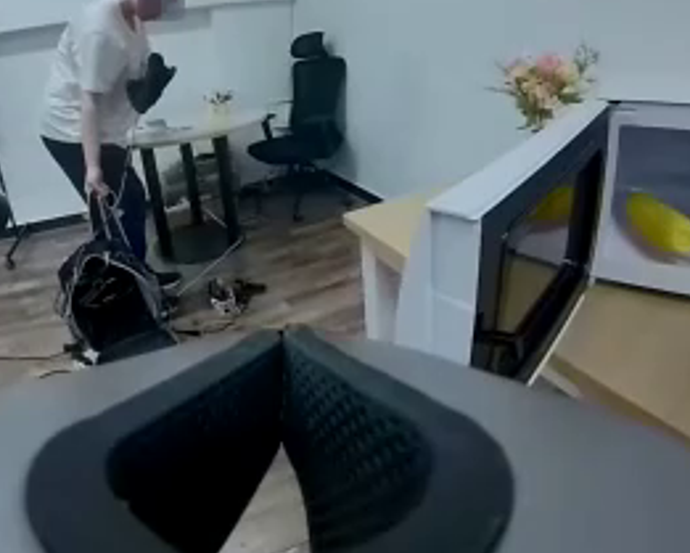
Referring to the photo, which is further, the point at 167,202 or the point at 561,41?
the point at 167,202

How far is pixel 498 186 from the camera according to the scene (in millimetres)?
230

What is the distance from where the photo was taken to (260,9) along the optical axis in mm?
2472

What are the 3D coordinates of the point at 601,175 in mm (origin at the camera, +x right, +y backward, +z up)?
(303, -431, 97)

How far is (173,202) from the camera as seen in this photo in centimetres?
257.1

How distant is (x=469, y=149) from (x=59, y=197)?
8.828 feet

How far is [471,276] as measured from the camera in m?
0.221

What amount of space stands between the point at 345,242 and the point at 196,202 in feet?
3.267

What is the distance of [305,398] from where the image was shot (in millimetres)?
107

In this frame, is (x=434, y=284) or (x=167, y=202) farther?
(x=167, y=202)

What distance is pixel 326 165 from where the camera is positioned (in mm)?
3154

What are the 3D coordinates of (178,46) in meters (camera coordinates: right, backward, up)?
(-1.172, -2.312, 1.563)

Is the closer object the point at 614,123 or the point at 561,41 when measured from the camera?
the point at 614,123

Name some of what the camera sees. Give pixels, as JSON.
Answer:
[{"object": "person", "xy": [109, 99]}, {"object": "corn", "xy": [659, 226]}]

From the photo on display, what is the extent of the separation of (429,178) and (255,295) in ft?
3.627

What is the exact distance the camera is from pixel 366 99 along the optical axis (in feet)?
7.824

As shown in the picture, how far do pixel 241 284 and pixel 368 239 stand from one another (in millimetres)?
1275

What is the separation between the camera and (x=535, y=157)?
266mm
